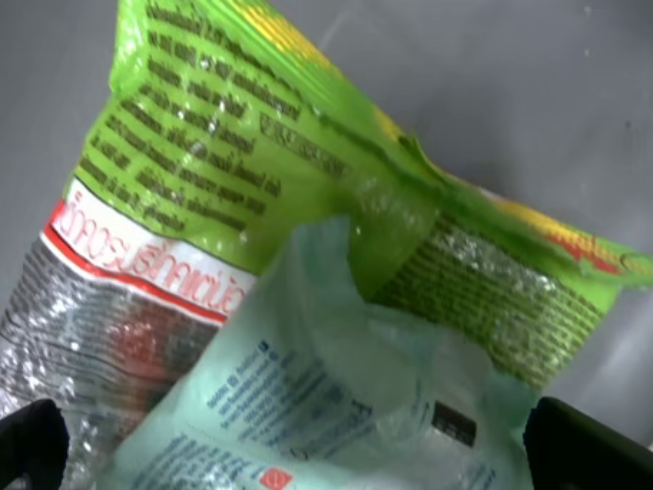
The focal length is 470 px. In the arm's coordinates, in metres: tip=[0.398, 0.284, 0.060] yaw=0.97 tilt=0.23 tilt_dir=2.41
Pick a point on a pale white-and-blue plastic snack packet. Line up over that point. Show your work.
Pale white-and-blue plastic snack packet: pixel (341, 413)
Going straight down, the gripper lands at: (294, 424)
Offset right in the image ≈ 0.008 m
Offset up in the image ≈ 0.008 m
Image right, in the arm's axes = (cos(yaw), sin(yaw)) = (cos(0.97), sin(0.97)) = (0.565, 0.825)
Image up, in the arm's axes = (-sin(yaw), cos(yaw)) = (-0.825, 0.565)
Move = offset right · image right + offset up · image up = 0.008 · (0.565, 0.825) + 0.008 · (-0.825, 0.565) = (-0.002, 0.011) m
Target = tip + move = (0.398, 0.284) + (-0.002, 0.011) = (0.396, 0.295) m
Length of the move = √((-0.002)² + 0.011²) = 0.011 m
Already lined up (within 0.02 m)? 0.011 < 0.02, so yes
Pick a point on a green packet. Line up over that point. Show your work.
Green packet: pixel (300, 166)
Going straight down, the gripper lands at: (294, 424)
Offset right in the image ≈ 0.001 m
Offset up in the image ≈ 0.052 m
Image right, in the arm's axes = (cos(yaw), sin(yaw)) = (cos(0.97), sin(0.97)) = (0.565, 0.825)
Image up, in the arm's axes = (-sin(yaw), cos(yaw)) = (-0.825, 0.565)
Move = offset right · image right + offset up · image up = 0.001 · (0.565, 0.825) + 0.052 · (-0.825, 0.565) = (-0.042, 0.030) m
Target = tip + move = (0.398, 0.284) + (-0.042, 0.030) = (0.356, 0.314) m
Length of the move = √((-0.042)² + 0.030²) = 0.052 m
Already lined up (within 0.02 m)? 0.052 ≥ 0.02, so no
